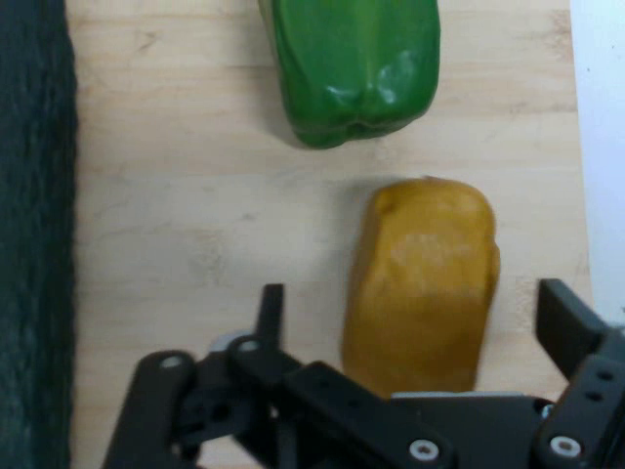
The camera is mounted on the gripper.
Input: So how far away from us is the spot at pixel (347, 22) in this picture, in m? Leave out the unit.
Output: 0.201
Input: For this image, determine the depth of the yellow-brown oblong potato seen at (421, 283). Answer in m. Leave out the unit.
Output: 0.200
Input: Looking at this photo, what's the depth of the dark cucumber seen at (34, 235), in m? Leave out the unit.
Output: 0.220
Input: Which is closer to where the photo was taken from, the wooden cutting board seen at (165, 226) or the green pepper seen at (354, 63)?
Output: green pepper
